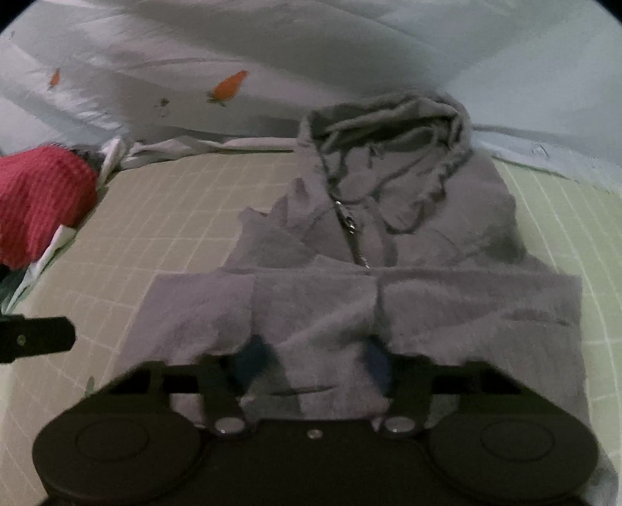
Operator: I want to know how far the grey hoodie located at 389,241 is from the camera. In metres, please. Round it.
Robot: Somewhere near 0.21 m.
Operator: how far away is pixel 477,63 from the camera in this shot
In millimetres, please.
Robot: 239 mm from the camera.
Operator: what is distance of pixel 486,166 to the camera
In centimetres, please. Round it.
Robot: That's 24 cm.
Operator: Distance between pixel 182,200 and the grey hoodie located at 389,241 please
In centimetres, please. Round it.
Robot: That's roughly 28 cm.
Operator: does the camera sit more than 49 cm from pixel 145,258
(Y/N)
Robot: N
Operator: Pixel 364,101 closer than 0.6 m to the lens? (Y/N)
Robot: Y
